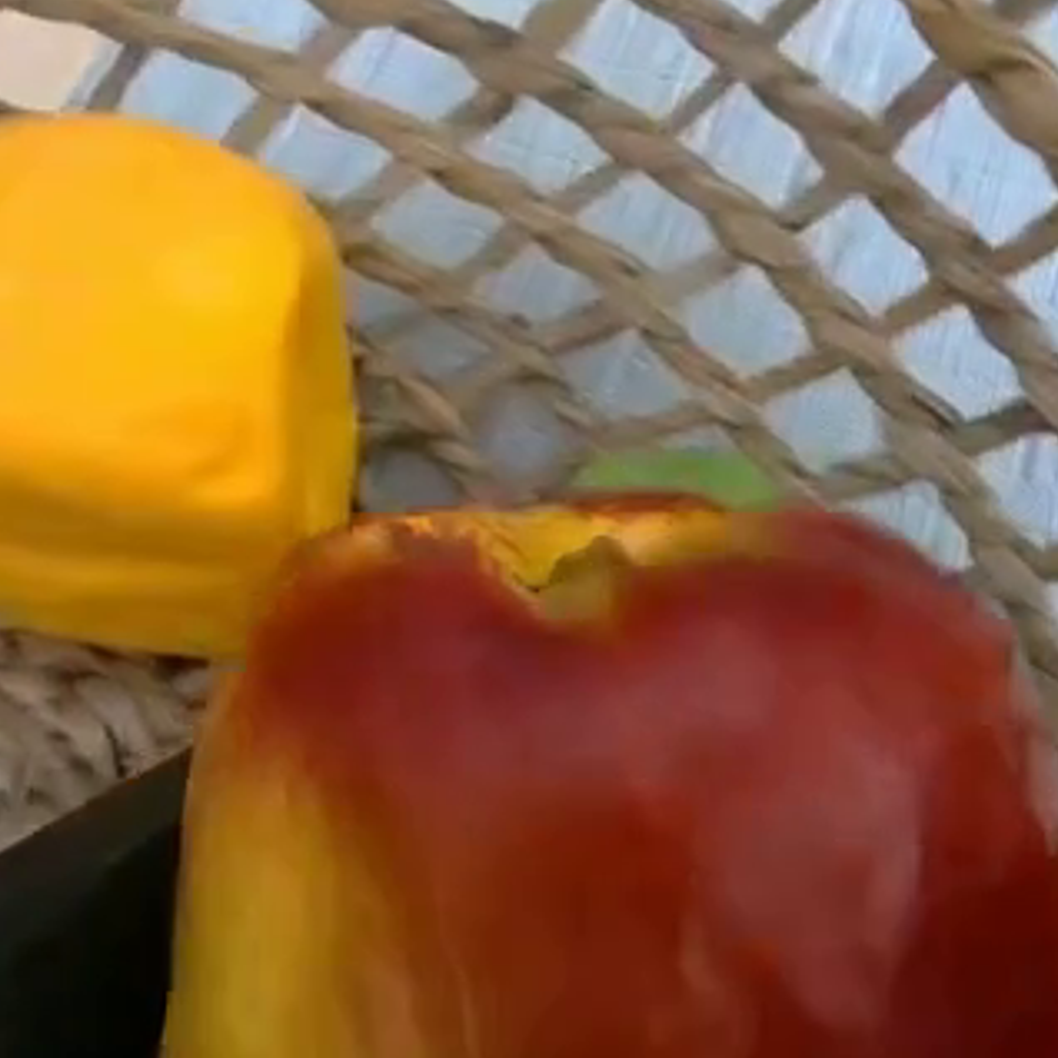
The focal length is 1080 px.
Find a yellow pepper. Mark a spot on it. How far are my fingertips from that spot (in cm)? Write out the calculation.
Where the fingertips would meet: pixel (612, 770), depth ≈ 10.9 cm
Yellow pepper: pixel (64, 357), depth ≈ 13.4 cm
Forward = object depth - fingertip depth = 13.4 - 10.9 = 2.5 cm
Right of the fingertips ≈ -6.6 cm
Down from the fingertips ≈ -4.7 cm
Total distance = sqrt(forward^2 + right^2 + down^2) = sqrt(2.5^2 + (-6.6)^2 + (-4.7)^2) = 8.5 cm
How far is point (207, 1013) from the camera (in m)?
0.068
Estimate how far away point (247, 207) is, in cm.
14.5
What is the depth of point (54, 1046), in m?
0.068
